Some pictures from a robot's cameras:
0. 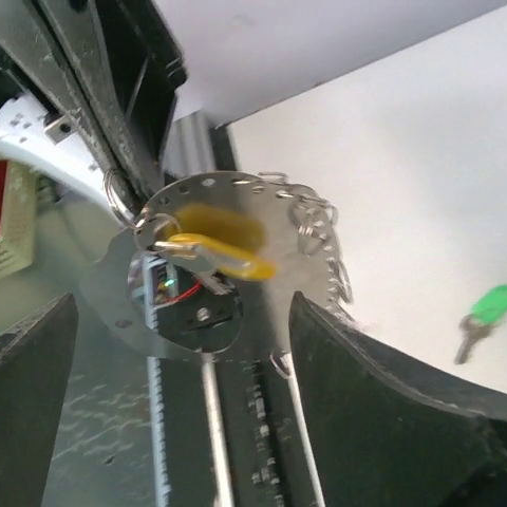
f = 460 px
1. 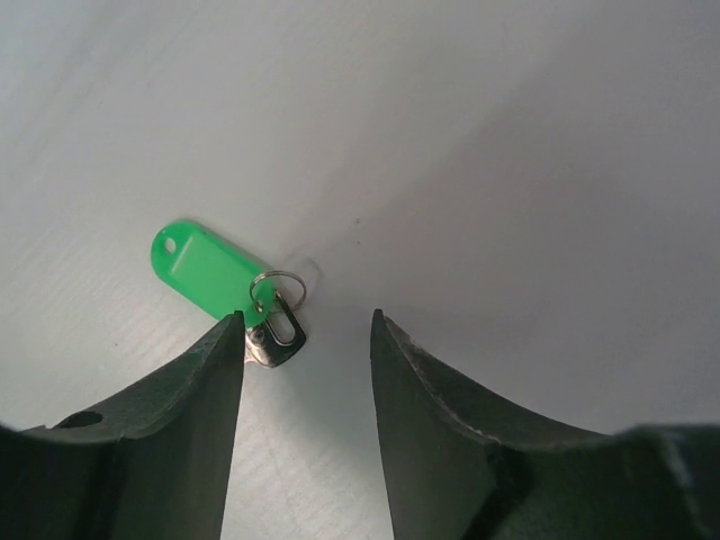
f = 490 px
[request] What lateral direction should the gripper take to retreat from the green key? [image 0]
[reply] left
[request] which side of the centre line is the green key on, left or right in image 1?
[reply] left
